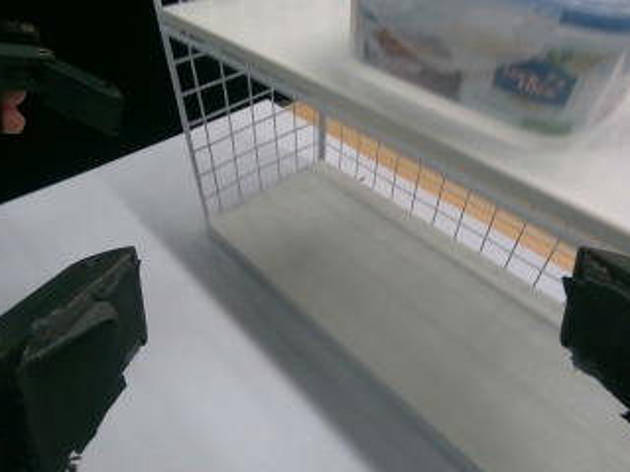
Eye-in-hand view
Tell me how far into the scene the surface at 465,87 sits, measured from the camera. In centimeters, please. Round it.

17 cm

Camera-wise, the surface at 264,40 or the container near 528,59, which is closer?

the container near 528,59

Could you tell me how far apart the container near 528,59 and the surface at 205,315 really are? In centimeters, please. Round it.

29 cm

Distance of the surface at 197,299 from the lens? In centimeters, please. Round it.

36 cm

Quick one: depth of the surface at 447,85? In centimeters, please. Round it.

17 cm

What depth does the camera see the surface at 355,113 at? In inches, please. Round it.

7 in

